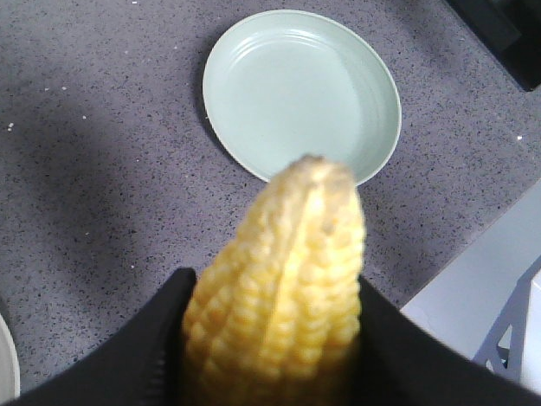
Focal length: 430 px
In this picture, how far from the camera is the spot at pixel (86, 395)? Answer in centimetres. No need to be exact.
6 centimetres
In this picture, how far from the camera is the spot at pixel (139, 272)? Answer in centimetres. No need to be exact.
35 centimetres
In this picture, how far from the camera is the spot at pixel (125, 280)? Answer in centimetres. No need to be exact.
35 centimetres
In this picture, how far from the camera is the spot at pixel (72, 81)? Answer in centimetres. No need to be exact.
38 centimetres
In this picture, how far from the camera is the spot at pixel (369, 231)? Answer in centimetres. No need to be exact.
41 centimetres
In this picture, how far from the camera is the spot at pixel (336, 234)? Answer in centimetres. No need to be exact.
9 centimetres
